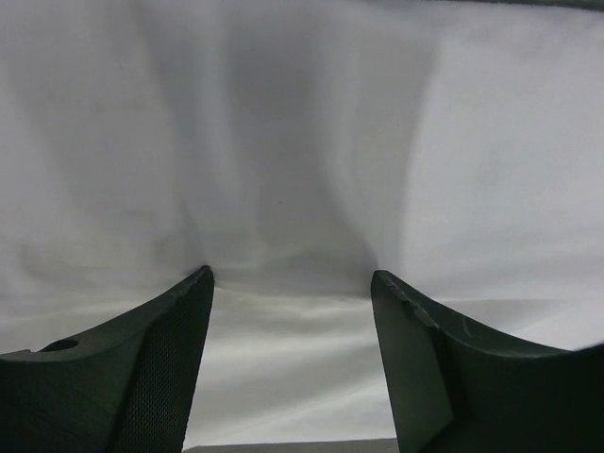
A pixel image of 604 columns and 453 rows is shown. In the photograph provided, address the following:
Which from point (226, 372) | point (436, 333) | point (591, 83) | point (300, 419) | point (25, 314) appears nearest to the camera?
point (436, 333)

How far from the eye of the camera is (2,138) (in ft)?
0.373

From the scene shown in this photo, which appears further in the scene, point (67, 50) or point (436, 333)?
point (67, 50)

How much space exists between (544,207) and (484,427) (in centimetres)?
11.6

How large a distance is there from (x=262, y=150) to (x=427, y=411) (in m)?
0.091

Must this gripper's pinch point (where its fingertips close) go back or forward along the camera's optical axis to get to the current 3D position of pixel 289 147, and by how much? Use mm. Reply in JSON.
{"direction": "back", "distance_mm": 22}

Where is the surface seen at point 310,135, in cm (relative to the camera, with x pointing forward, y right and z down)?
(12.5, 0.2, -3.1)

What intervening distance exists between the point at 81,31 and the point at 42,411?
0.320ft

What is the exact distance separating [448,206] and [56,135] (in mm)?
139

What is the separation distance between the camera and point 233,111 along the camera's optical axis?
11.8cm

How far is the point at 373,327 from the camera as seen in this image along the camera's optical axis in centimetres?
18.0

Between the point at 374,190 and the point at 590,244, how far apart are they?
0.108 m

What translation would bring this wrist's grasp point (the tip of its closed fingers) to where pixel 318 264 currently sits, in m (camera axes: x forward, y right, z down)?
(0.006, 0.010, -0.003)

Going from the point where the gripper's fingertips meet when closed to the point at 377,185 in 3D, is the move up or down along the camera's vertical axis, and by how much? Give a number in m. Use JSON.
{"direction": "up", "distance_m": 0.034}

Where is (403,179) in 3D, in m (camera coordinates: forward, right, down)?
(0.138, 0.037, -0.018)

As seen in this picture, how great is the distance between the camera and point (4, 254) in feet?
0.443

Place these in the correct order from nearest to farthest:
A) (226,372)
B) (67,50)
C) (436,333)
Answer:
(436,333) < (67,50) < (226,372)

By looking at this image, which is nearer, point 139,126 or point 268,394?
point 139,126

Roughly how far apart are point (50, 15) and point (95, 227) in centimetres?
6.7

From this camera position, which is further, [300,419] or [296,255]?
[300,419]

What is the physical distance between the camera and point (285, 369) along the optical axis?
0.190 m

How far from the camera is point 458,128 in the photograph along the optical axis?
130mm

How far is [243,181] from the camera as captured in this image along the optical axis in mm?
131

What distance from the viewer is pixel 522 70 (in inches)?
4.81

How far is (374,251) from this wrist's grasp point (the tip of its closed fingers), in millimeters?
35

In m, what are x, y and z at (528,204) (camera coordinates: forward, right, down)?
(0.148, 0.091, -0.010)

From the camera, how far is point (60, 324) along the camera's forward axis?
15.6 cm
